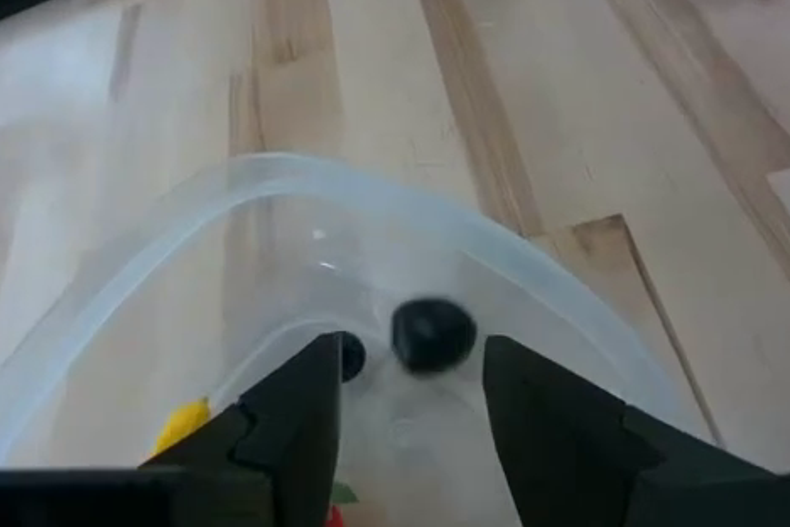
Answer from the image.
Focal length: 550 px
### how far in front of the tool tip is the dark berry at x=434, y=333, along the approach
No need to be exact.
0.05 meters from the fingertips.

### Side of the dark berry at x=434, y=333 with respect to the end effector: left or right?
For the dark berry at x=434, y=333, it's right.

